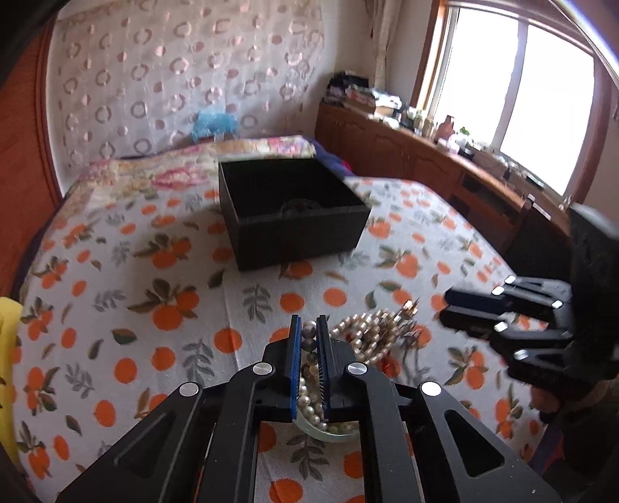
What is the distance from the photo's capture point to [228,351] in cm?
15.5

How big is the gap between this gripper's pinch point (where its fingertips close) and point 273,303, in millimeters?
68

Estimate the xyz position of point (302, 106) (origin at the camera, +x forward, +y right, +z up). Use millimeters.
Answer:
(1837, -60, 1427)

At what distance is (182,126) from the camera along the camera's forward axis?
1498 mm

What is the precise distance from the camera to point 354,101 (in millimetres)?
1558

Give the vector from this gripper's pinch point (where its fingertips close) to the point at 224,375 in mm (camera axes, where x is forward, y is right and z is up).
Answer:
(12, -58, -41)

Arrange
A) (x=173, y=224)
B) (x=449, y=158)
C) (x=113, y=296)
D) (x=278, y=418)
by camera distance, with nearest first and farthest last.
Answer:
(x=278, y=418) → (x=113, y=296) → (x=173, y=224) → (x=449, y=158)

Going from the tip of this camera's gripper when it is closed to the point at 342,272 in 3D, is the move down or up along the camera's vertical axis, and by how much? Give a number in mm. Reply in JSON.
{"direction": "up", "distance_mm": 26}

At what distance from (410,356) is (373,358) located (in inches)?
1.79

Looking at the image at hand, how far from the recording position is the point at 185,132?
1.547 metres

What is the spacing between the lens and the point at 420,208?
14.57 inches

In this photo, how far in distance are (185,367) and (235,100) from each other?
2085mm

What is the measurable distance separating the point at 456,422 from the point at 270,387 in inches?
2.52

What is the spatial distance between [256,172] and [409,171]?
4.533 ft

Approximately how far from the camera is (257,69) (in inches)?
56.33

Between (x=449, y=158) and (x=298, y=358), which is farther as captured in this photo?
(x=449, y=158)

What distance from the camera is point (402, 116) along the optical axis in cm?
152.5

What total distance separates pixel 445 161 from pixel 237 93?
5.409ft

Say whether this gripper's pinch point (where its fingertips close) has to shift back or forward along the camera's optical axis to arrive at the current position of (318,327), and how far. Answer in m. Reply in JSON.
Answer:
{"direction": "back", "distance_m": 0.023}

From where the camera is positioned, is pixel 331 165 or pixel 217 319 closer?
pixel 217 319

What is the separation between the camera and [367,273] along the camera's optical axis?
0.235m

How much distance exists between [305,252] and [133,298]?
6.51 inches

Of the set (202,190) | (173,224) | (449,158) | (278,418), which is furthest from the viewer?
(449,158)

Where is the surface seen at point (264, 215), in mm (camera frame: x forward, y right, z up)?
(272, -53, 56)

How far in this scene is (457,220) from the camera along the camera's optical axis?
37.6 centimetres

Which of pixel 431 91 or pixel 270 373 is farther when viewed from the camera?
pixel 431 91

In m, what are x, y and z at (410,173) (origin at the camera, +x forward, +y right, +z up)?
(1.349, 0.648, 0.574)
